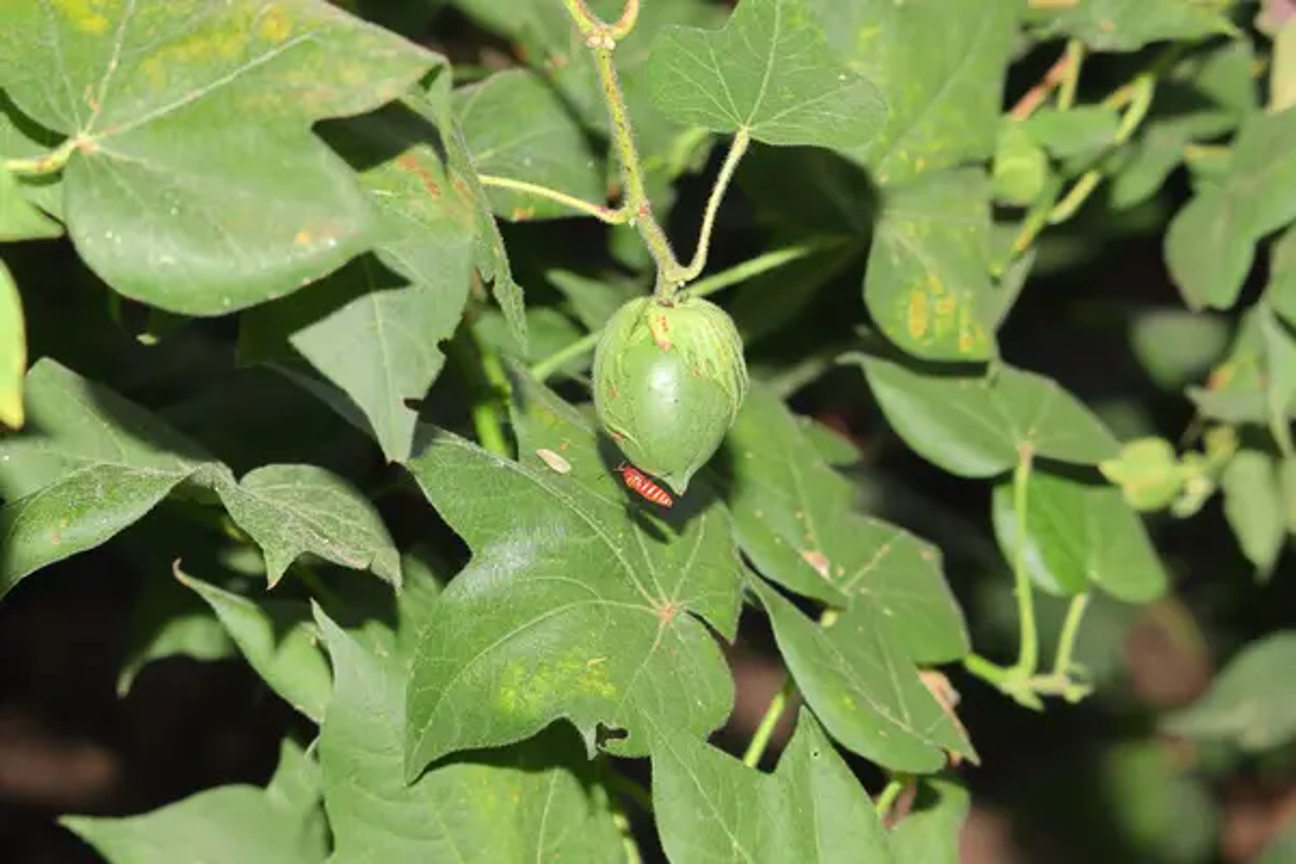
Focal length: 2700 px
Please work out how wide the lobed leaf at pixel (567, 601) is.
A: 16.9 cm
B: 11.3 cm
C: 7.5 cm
C

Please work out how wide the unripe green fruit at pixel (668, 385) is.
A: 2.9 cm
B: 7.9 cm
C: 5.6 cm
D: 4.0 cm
A

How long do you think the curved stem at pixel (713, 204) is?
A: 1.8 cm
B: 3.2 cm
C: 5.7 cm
B

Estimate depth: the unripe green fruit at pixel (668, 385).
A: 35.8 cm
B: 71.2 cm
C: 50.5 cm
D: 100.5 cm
C

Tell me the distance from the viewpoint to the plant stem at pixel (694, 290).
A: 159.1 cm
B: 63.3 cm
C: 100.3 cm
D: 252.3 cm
B

